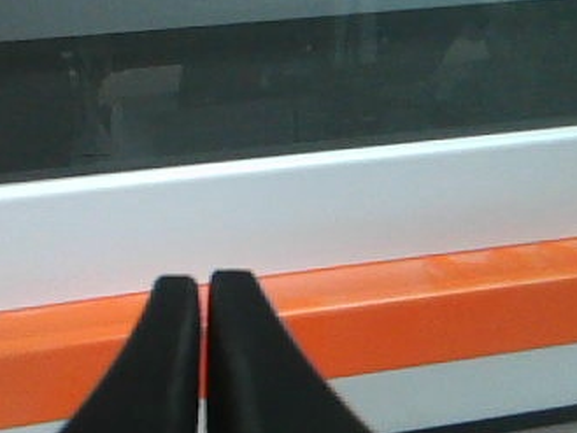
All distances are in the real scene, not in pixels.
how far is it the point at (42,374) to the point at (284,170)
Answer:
around 89 mm
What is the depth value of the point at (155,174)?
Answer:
around 248 mm
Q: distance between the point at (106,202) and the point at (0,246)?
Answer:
around 32 mm
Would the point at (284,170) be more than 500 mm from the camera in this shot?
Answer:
nope
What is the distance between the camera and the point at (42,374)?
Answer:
around 238 mm
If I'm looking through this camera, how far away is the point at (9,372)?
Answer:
around 235 mm
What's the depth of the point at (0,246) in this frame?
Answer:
around 242 mm
